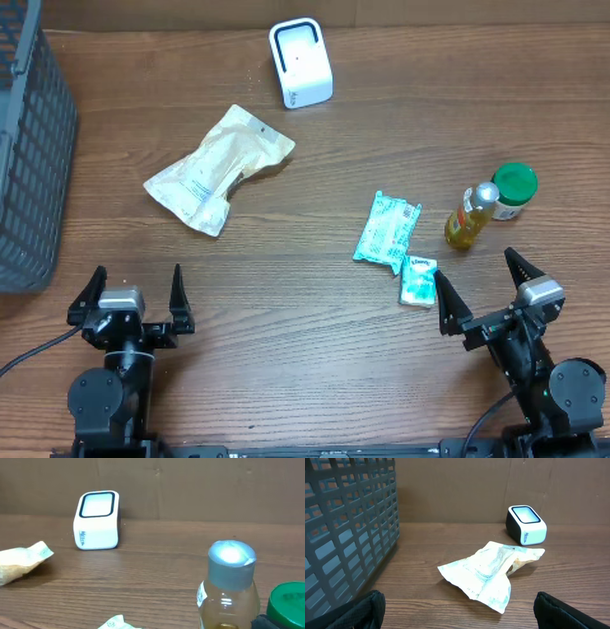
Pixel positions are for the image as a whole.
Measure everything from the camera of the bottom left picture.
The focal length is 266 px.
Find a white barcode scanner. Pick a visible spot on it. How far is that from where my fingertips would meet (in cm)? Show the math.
Where the fingertips would meet: pixel (123, 627), depth ≈ 9.5 cm
White barcode scanner: pixel (96, 520), depth ≈ 52.7 cm
Ahead = object depth - fingertip depth = 52.7 - 9.5 = 43.2 cm
Right of the fingertips ≈ -5.4 cm
Down from the fingertips ≈ -5.4 cm
Distance = sqrt(ahead^2 + right^2 + down^2) = sqrt(43.2^2 + (-5.4)^2 + (-5.4)^2) = 43.9 cm
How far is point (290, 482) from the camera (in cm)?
51.8
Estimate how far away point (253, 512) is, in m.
0.57
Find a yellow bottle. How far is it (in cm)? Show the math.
Location: (225, 613)
Edge pixels: (198, 608), (259, 608)
Span in pixels = 259 - 198 = 61 px
Real span ≈ 4.2 cm
Depth = focal length * real span / span in pixels = 266 * 4.2 / 61 = 18.3 cm
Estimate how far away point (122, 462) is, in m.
0.62
